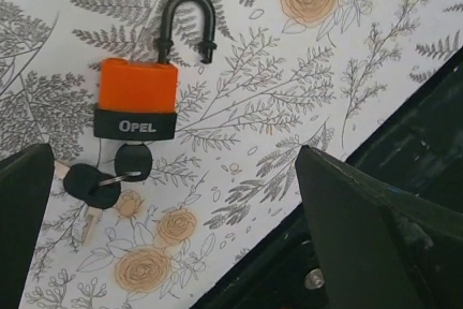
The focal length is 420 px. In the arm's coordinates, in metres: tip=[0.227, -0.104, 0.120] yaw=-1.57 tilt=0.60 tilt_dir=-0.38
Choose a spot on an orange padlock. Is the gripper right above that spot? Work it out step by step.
Orange padlock: pixel (136, 105)
Where the gripper would land: (139, 90)
Offset right in the image ≈ -0.002 m
Offset up in the image ≈ -0.008 m
Image right, in the arm's axes = (cos(yaw), sin(yaw)) = (cos(-1.57), sin(-1.57)) = (0.001, -1.000)
Image up, in the arm's axes = (-sin(yaw), cos(yaw)) = (1.000, 0.001)
Move = offset right × image right + offset up × image up = -0.002 × (0.001, -1.000) + (-0.008) × (1.000, 0.001) = (-0.008, 0.002) m
Goal = tip + move = (0.227, -0.104) + (-0.008, 0.002) = (0.219, -0.102) m
Length of the move = √((-0.008)² + 0.002²) = 0.008 m
Lined up (within 0.02 m)? 0.008 < 0.02, so yes
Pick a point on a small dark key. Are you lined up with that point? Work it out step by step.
Small dark key: pixel (134, 157)
Where the gripper would land: (139, 90)
Offset right in the image ≈ -0.003 m
Offset up in the image ≈ -0.042 m
Image right, in the arm's axes = (cos(yaw), sin(yaw)) = (cos(-1.57), sin(-1.57)) = (0.001, -1.000)
Image up, in the arm's axes = (-sin(yaw), cos(yaw)) = (1.000, 0.001)
Move = offset right × image right + offset up × image up = -0.003 × (0.001, -1.000) + (-0.042) × (1.000, 0.001) = (-0.042, 0.003) m
Goal = tip + move = (0.227, -0.104) + (-0.042, 0.003) = (0.185, -0.101) m
Length of the move = √((-0.042)² + 0.003²) = 0.042 m
Lined up (within 0.02 m)? 0.042 ≥ 0.02, so no
